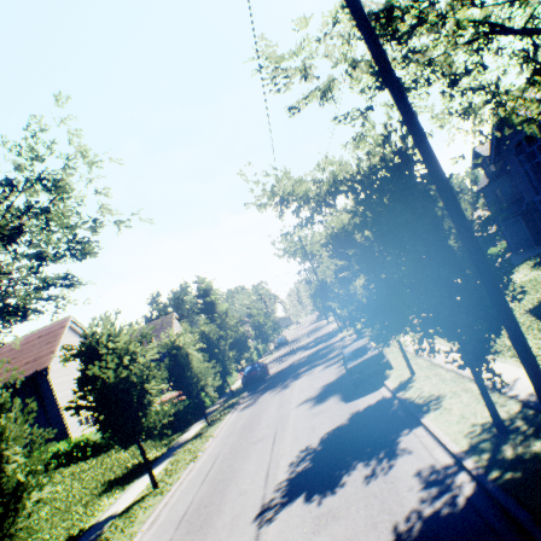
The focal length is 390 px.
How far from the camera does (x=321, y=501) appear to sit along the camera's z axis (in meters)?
8.65

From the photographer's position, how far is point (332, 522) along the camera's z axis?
7.66 m

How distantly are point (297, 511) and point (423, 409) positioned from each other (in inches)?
177

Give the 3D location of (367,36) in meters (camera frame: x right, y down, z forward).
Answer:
(1.52, -3.62, 5.88)

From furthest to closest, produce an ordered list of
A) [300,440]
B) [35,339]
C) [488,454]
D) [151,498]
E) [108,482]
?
[35,339] > [108,482] > [151,498] > [300,440] > [488,454]

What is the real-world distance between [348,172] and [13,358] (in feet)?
127

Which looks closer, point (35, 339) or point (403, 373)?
point (403, 373)

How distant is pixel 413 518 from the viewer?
21.5ft

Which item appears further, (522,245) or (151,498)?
(522,245)

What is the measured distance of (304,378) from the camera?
2537 centimetres

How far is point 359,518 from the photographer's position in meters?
7.34

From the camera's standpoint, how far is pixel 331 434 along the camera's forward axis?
12.7 meters

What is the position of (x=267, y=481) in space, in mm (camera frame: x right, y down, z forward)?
(-43, 6165, 11341)

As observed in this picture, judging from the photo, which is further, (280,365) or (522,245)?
(280,365)

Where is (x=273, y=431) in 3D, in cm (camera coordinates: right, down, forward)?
(19, 678, 1628)

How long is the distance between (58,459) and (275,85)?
29456mm

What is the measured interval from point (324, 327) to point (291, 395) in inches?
1761

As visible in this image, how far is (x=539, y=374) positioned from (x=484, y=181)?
35898mm

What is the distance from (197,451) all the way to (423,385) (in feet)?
37.7

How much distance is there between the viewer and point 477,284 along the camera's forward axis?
23.3ft

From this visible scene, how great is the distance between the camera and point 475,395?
10.0 m

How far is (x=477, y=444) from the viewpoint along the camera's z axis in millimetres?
7598

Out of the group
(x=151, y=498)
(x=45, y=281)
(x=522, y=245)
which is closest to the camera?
(x=151, y=498)
